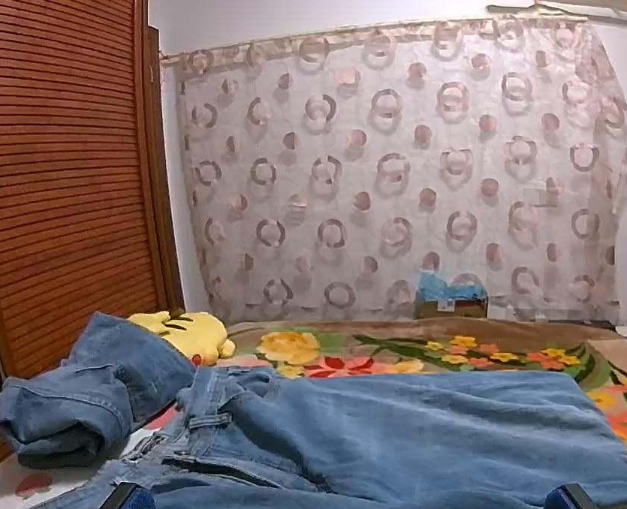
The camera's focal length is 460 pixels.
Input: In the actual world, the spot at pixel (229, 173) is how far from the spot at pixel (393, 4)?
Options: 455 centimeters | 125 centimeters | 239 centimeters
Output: 125 centimeters
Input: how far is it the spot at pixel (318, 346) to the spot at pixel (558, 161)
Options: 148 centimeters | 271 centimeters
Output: 148 centimeters
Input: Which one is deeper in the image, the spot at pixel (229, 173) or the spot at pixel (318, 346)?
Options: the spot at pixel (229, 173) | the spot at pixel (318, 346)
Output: the spot at pixel (229, 173)
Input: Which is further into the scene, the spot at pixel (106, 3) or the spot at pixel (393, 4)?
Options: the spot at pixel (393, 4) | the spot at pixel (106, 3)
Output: the spot at pixel (393, 4)
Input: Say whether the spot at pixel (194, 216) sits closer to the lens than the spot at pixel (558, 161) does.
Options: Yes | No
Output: No
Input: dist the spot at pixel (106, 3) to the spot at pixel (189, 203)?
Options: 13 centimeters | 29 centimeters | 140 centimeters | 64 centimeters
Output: 140 centimeters
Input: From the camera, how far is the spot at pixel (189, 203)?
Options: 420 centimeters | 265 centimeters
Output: 265 centimeters
